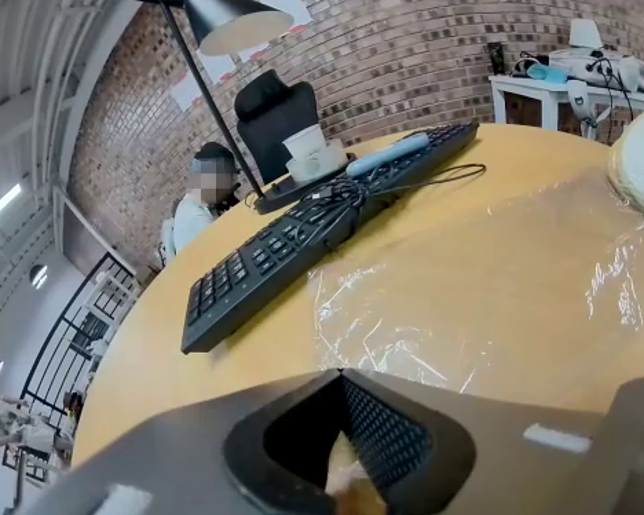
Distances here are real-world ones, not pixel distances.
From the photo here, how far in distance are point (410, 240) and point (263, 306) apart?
0.470 feet

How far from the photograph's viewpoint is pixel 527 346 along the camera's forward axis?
0.07m

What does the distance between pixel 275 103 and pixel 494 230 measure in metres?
1.20

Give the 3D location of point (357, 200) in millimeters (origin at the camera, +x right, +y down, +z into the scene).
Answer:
(33, -55, 194)

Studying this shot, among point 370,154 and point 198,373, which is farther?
point 370,154

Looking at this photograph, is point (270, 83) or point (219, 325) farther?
point (270, 83)

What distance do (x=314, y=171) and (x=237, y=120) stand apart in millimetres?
1441

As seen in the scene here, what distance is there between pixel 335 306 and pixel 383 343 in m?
0.05

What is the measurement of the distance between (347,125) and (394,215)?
1348 mm

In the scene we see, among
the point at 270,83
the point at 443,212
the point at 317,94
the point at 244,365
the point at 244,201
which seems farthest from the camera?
the point at 317,94

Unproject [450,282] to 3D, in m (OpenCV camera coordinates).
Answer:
(0.085, 0.016, 0.122)

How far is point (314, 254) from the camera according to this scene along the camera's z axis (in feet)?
0.62

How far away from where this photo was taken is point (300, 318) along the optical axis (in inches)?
6.31

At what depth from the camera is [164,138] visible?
4.990 ft

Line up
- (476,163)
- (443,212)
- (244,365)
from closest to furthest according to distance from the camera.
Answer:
(244,365)
(443,212)
(476,163)

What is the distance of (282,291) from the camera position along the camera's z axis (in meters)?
0.19

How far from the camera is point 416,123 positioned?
1.14 m

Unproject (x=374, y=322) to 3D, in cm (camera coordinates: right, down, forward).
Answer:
(3.4, 4.2, 12.8)

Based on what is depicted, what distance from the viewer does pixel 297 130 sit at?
998mm

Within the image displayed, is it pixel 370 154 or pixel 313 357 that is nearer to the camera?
pixel 313 357

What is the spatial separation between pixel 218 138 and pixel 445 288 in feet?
6.23

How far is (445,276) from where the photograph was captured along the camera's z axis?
0.420 ft

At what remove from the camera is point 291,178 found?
0.42 metres
